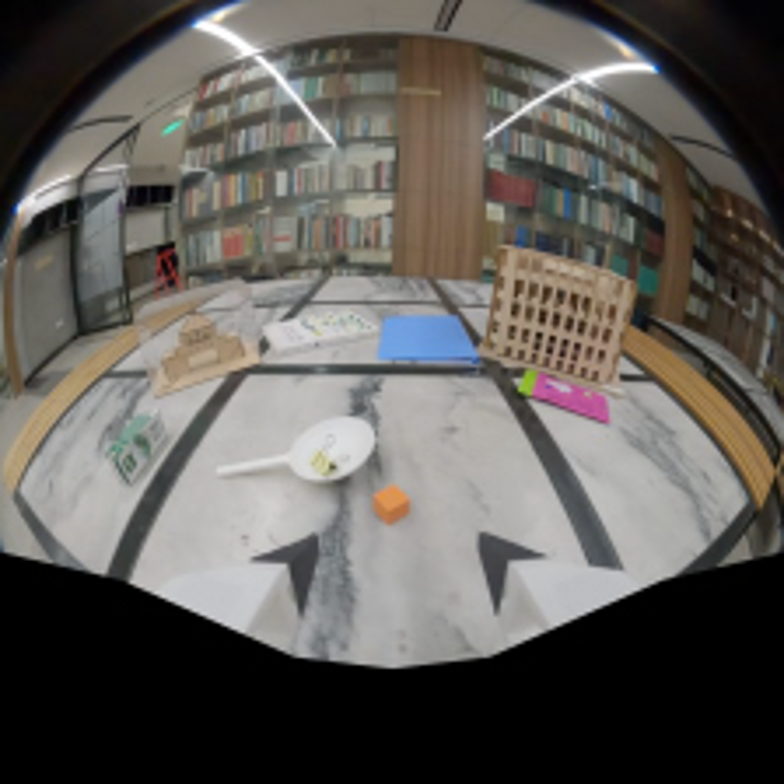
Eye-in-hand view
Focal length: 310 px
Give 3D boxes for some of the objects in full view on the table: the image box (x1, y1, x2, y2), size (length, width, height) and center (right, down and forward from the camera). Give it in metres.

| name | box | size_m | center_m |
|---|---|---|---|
| orange cube | [374, 486, 410, 525] | [0.034, 0.028, 0.031] | [-0.002, 0.128, 0.320] |
| white pan | [217, 416, 374, 483] | [0.220, 0.078, 0.042] | [-0.136, 0.074, 0.393] |

